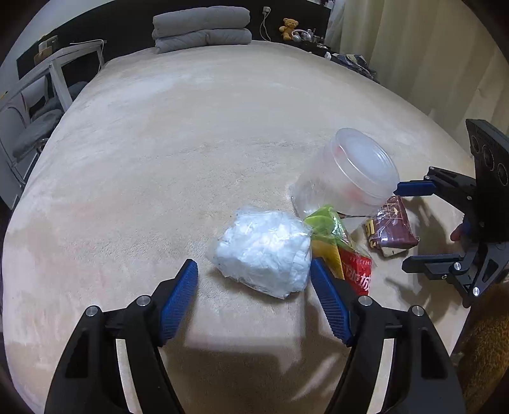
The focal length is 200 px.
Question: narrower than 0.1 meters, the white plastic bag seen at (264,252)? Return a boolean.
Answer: True

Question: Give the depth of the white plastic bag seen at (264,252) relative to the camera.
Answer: Close to 10.2 centimeters.

